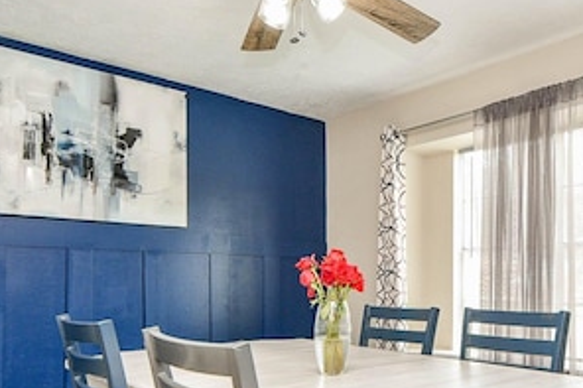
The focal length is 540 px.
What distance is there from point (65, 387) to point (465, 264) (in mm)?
2869

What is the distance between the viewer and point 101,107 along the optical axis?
388cm

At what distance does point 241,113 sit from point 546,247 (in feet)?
8.60

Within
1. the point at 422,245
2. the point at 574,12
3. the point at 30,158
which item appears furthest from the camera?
the point at 422,245

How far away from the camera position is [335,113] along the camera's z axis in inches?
190

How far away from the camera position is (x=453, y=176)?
415cm

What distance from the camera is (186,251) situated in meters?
4.13

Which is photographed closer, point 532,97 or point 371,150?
point 532,97

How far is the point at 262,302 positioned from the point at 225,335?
421 mm

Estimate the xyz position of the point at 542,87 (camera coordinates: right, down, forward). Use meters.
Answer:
(1.54, -0.64, 3.20)

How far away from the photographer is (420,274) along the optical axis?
14.0ft

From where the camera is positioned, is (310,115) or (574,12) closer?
(574,12)

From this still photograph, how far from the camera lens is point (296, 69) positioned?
12.7 ft

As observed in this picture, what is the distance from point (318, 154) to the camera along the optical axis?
195 inches

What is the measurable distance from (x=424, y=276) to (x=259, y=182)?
1.57 metres

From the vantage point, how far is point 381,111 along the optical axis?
4.46 m

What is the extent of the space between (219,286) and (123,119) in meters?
1.36

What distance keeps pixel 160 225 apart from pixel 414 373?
2.56 metres

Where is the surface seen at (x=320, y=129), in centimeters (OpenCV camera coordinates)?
(29, -56, 502)

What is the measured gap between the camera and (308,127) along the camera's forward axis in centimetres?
494

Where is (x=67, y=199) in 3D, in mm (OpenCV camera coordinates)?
(-1380, 69, 3697)

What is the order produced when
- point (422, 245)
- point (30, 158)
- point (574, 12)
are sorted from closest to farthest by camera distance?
1. point (574, 12)
2. point (30, 158)
3. point (422, 245)
